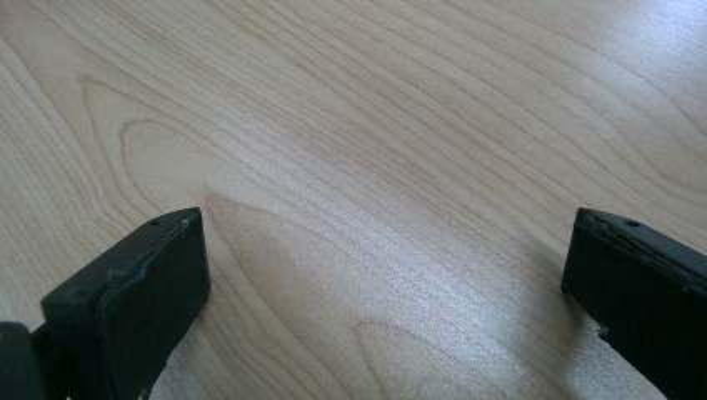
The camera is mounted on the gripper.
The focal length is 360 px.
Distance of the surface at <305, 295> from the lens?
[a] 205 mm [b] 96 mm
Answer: b
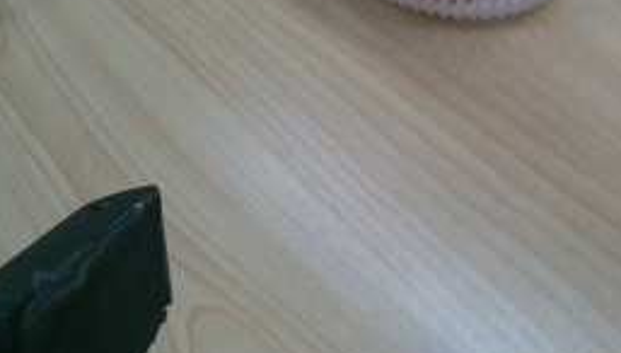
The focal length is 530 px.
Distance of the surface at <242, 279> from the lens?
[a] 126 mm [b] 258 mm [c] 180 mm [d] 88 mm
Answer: c
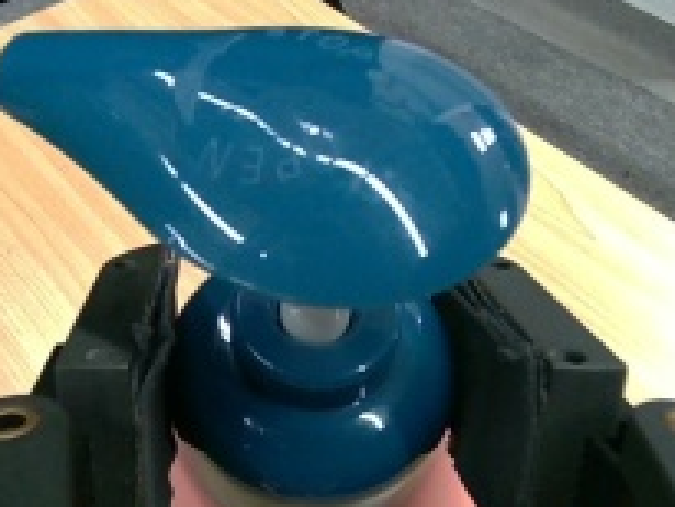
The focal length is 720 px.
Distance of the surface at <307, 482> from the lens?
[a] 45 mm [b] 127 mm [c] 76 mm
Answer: c
